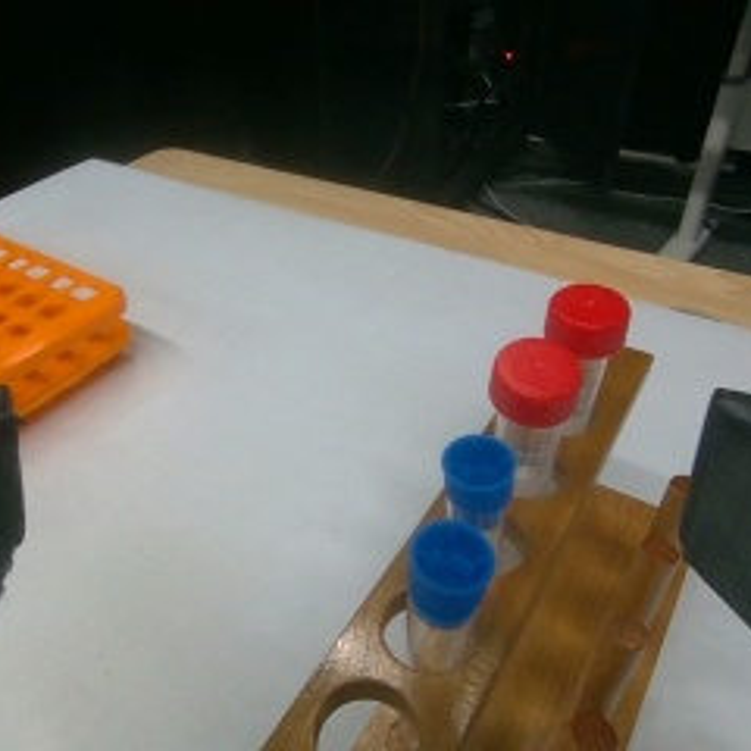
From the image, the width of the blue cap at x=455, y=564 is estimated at 0.015 m.
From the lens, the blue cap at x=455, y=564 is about 0.132 m away.
